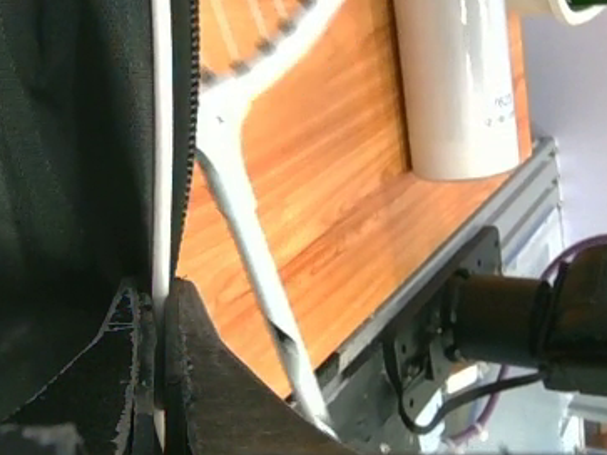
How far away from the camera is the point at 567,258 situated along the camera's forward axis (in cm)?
52.9

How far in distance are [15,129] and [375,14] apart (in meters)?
0.353

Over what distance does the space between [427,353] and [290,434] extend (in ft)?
1.458

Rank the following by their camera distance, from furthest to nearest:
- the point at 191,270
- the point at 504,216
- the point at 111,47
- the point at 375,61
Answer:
the point at 504,216, the point at 375,61, the point at 191,270, the point at 111,47

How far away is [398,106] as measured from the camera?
491 mm

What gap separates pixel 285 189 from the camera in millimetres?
383

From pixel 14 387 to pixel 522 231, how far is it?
61.6cm

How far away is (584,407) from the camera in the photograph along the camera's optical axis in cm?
87.8

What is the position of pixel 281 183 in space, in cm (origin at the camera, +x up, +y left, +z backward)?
(2.3, 1.3, -37.9)

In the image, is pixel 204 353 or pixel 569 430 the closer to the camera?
pixel 204 353

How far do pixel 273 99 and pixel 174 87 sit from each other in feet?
0.796

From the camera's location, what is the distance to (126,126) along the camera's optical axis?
0.456ft

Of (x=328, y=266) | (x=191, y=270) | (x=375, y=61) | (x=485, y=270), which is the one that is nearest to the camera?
(x=191, y=270)

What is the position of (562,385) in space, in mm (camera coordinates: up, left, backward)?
(-101, -162, -503)

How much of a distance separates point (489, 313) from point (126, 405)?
47.1 cm

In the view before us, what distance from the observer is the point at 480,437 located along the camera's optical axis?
2.046 feet

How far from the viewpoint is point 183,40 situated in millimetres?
132

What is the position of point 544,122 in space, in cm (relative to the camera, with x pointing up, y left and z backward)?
(10.8, -24.1, -79.7)

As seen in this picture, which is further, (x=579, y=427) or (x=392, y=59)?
(x=579, y=427)

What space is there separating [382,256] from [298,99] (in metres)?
0.135

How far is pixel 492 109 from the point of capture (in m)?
0.473

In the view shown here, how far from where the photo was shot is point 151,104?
137mm

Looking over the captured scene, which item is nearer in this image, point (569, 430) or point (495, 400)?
point (495, 400)
